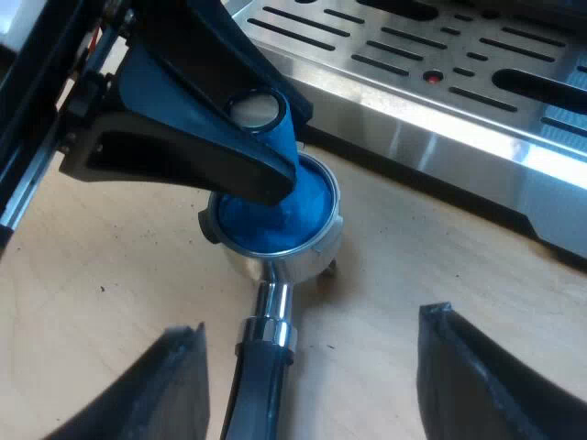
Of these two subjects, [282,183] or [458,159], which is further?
[458,159]

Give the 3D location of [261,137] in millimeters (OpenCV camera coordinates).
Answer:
(-14, -33, 196)

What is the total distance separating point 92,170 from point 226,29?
0.222 ft

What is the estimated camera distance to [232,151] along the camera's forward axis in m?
0.18

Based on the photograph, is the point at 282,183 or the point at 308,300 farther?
the point at 308,300

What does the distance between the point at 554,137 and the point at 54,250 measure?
0.904 ft

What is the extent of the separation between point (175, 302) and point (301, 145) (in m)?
0.13

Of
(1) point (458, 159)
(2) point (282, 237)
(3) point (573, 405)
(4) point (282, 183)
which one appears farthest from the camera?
(1) point (458, 159)

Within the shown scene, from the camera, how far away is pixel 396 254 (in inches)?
11.89

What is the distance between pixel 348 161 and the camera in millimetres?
349

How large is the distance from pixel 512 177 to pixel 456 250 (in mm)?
50

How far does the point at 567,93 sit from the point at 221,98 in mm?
181

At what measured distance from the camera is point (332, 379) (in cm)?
26.2

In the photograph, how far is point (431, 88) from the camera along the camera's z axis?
297 millimetres

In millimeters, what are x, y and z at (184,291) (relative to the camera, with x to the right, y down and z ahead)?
(-63, 33, 302)

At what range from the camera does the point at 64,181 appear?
36.4 centimetres

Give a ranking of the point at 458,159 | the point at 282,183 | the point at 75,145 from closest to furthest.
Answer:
the point at 75,145, the point at 282,183, the point at 458,159

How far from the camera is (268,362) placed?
23.4cm

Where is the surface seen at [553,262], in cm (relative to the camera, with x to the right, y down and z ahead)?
(12.9, 1.7, 28.9)

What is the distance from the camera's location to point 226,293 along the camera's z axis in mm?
298

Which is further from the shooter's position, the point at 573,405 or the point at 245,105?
the point at 245,105

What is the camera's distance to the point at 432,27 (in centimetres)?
33.0

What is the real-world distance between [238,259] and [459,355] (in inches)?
6.10
